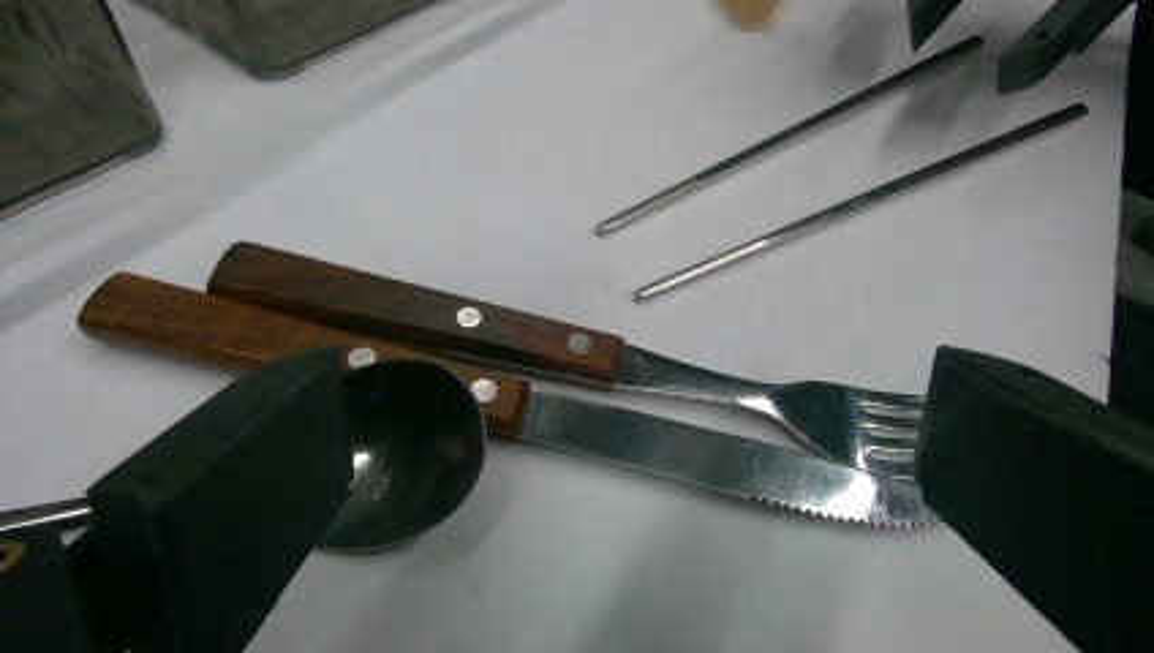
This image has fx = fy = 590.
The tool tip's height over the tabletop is 3.1 cm.
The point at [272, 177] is 0.0 cm above the tabletop.
